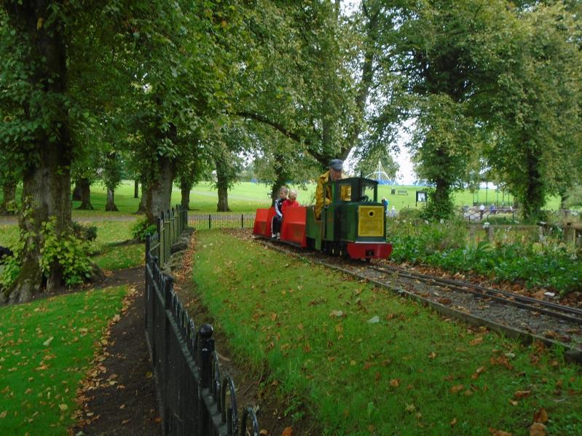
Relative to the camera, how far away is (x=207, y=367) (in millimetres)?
2688

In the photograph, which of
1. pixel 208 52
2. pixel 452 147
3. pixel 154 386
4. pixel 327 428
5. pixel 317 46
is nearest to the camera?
pixel 327 428

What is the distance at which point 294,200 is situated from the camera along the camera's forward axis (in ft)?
58.7

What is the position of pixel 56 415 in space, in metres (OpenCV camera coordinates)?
(-2.79, 2.36, 5.74)

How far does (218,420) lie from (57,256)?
461 inches

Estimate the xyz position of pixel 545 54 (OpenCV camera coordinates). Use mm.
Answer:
(13671, -8773, 25927)

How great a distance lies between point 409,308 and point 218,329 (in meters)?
3.32

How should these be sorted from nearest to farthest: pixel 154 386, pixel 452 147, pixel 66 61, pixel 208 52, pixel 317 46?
pixel 154 386
pixel 208 52
pixel 66 61
pixel 317 46
pixel 452 147

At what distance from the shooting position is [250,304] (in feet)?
29.2

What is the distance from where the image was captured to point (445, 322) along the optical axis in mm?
6416

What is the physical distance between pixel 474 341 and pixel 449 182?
968 inches

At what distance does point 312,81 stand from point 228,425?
16.3 m

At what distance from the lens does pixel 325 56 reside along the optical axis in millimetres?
17687

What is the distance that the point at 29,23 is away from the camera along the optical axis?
463 inches

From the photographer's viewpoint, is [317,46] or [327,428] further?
[317,46]

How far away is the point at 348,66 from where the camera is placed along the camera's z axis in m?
20.4

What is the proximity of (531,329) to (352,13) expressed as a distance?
21036mm

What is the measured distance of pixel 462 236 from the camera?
541 inches

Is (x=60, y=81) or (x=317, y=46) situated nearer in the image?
(x=60, y=81)

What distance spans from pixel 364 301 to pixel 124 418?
3.86m

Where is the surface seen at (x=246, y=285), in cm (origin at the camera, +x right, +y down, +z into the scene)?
(-95, 146, 1036)

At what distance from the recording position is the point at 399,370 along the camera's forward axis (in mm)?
5214
